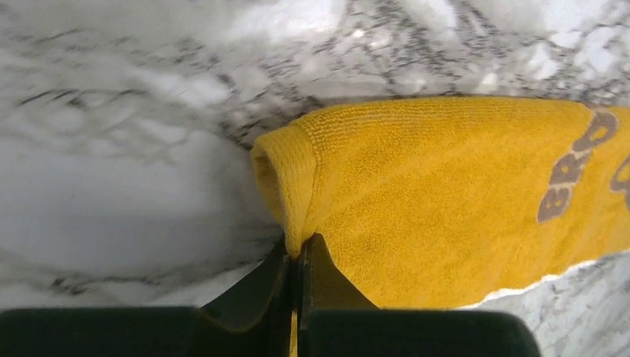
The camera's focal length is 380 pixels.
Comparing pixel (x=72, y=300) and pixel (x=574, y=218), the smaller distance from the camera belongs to pixel (x=72, y=300).
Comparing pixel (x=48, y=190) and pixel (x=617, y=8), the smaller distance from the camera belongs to pixel (x=48, y=190).
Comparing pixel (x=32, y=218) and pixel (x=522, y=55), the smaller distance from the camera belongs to pixel (x=32, y=218).
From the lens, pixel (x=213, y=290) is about 14.1 cm away.
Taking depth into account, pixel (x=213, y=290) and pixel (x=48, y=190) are 6.5 cm apart.
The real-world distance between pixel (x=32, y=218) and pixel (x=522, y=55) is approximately 20.7 cm.
